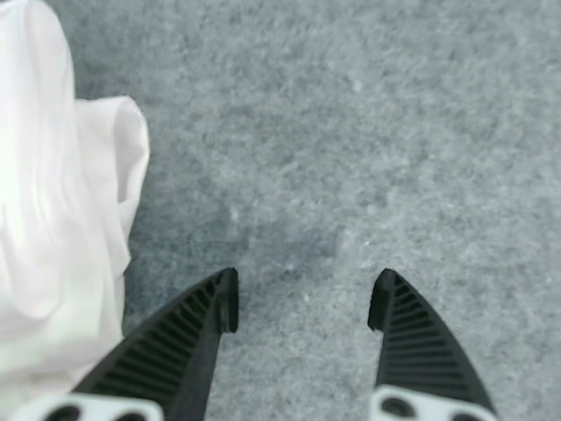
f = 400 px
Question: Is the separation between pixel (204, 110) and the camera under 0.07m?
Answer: no

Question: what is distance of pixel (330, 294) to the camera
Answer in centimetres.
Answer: The depth is 15cm.

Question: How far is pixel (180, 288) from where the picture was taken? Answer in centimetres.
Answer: It's roughly 16cm from the lens.

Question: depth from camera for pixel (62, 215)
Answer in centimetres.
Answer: Approximately 12cm.

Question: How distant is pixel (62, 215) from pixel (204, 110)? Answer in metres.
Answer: Close to 0.07m.

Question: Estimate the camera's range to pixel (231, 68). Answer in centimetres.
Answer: That's 17cm.

